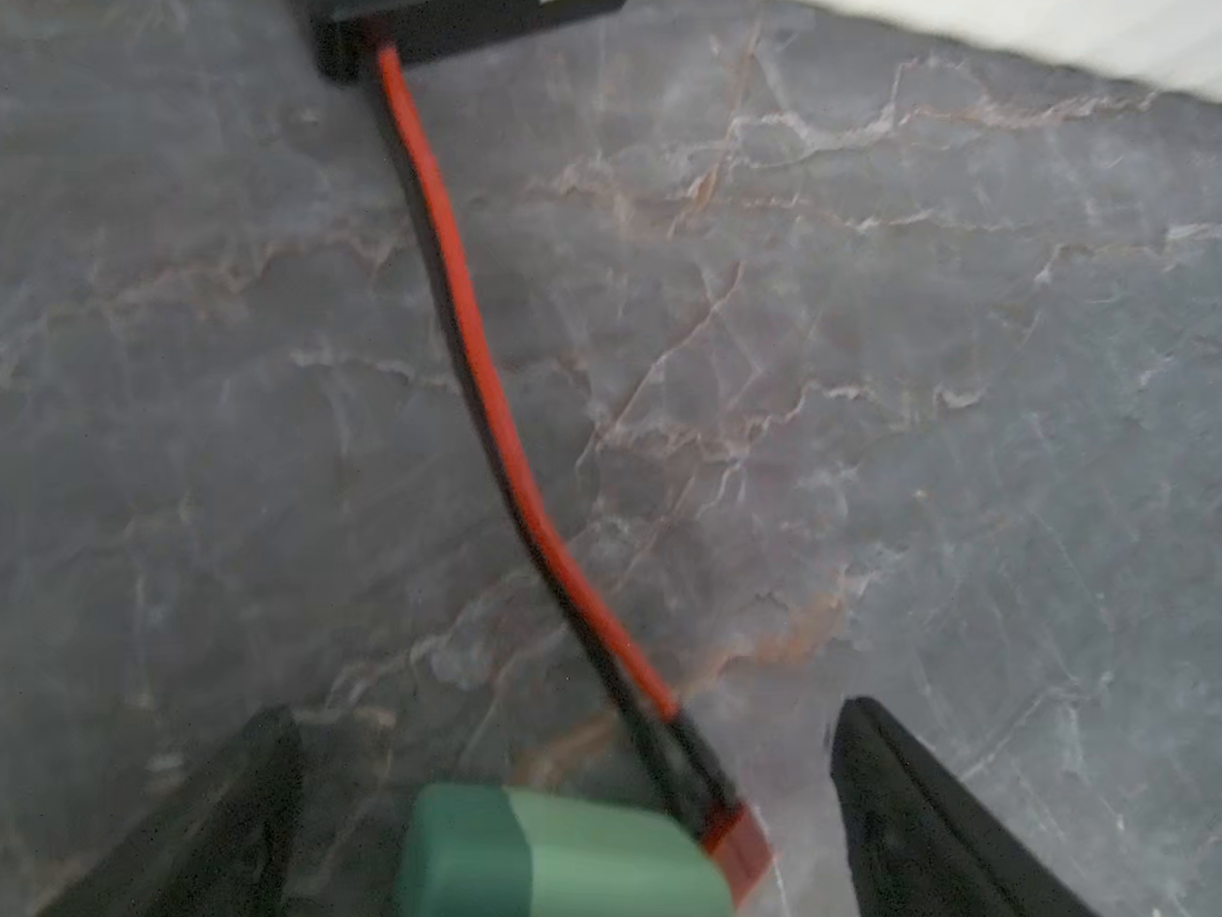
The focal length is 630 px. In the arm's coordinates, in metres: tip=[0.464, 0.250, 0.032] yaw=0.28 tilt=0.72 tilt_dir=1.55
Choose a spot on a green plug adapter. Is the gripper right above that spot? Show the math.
Green plug adapter: pixel (552, 885)
Going straight down, the gripper lands at: (540, 728)
Offset right in the picture: about -0.004 m
Offset up in the picture: about -0.011 m
Picture right, in the arm's axes = (cos(yaw), sin(yaw)) = (cos(0.28), sin(0.28)) = (0.961, 0.276)
Picture up, in the arm's axes = (-sin(yaw), cos(yaw)) = (-0.276, 0.961)
Move = offset right * picture right + offset up * picture up = -0.004 * (0.961, 0.276) + (-0.011) * (-0.276, 0.961) = (-0.001, -0.012) m
Target = tip + move = (0.464, 0.250) + (-0.001, -0.012) = (0.463, 0.238) m
Length of the move = sqrt((-0.001)^2 + (-0.012)^2) = 0.012 m
Lined up (within 0.02 m)? 0.012 < 0.02, so yes
